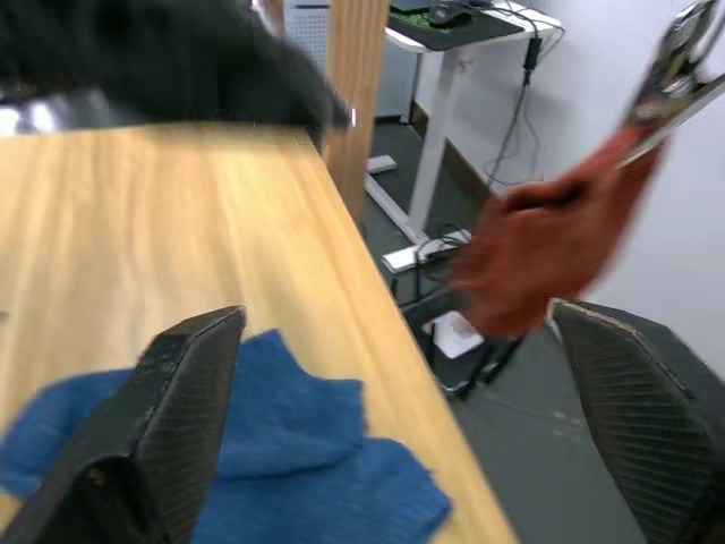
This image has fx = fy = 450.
Report the depth value at the spot at x=51, y=402. Round it. Answer: 23 cm
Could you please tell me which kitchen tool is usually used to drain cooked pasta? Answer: A colander
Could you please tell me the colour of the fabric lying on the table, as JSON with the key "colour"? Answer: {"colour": "blue"}
what depth is the spot at x=216, y=405 at
Round it. Answer: 9 cm
Which would the camera see as farther away: the spot at x=491, y=385 or the spot located at x=284, y=452? Answer: the spot at x=491, y=385
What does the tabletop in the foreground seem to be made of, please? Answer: The tabletop seems to be made of light-coloured wood.
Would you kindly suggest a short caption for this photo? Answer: Robot grippers and cloths at a table
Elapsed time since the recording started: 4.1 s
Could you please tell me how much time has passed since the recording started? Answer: 4.1 s
